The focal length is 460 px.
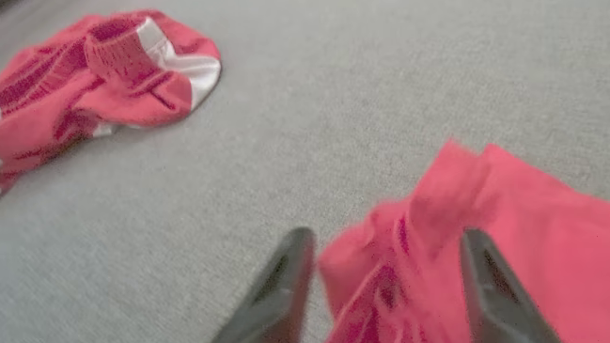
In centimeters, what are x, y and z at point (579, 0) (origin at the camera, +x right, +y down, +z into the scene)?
(17.9, -11.3, 28.6)

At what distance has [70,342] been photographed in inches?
9.57

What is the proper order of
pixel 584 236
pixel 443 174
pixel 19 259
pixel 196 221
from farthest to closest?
pixel 19 259 → pixel 196 221 → pixel 443 174 → pixel 584 236

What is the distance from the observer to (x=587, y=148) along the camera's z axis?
0.647 ft

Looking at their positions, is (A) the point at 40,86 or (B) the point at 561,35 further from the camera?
(A) the point at 40,86

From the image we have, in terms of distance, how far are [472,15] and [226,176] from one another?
0.194 metres

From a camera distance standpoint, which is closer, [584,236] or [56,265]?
[584,236]

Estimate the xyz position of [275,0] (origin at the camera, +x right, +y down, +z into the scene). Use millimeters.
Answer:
(-23, -147, 418)

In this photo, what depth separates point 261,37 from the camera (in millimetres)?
375

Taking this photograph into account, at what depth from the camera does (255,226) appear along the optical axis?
0.786 feet

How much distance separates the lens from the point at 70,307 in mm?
257

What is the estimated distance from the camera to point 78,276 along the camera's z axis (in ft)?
0.881

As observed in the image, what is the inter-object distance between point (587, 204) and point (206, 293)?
0.562 feet

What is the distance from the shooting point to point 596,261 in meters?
0.136

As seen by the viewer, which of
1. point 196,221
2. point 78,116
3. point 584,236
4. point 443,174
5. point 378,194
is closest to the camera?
point 584,236

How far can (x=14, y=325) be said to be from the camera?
0.267 m

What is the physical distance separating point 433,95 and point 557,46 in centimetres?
8.0

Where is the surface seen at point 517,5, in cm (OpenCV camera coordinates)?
(14.3, -11.3, 30.1)

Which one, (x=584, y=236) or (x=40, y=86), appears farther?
(x=40, y=86)

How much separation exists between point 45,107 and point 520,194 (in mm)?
305

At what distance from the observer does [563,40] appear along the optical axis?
258 millimetres

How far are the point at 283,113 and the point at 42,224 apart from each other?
0.164 m

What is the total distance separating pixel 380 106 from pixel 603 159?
0.122m
